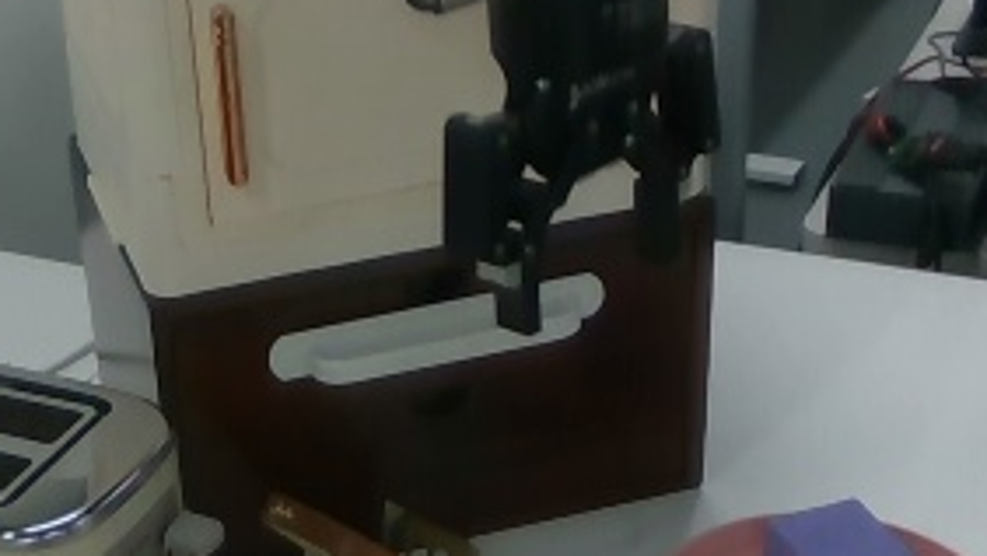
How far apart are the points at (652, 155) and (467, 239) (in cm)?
10.4
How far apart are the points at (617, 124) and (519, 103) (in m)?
0.052
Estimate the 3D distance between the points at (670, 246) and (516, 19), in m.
0.154
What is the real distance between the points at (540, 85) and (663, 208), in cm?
11.4
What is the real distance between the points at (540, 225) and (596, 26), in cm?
8.9
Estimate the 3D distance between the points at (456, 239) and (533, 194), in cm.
3.8
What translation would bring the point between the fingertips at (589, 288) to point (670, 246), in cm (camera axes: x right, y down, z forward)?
3.9, -2.0, 1.1
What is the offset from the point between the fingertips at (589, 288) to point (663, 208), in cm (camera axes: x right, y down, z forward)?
3.4, -3.7, 0.5
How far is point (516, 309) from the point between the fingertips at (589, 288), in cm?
5.6
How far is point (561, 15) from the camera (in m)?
0.861
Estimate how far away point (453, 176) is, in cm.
89.3
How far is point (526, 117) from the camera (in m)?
0.887
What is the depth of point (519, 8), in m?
0.870
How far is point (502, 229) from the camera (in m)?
0.891
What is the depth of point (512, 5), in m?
0.872
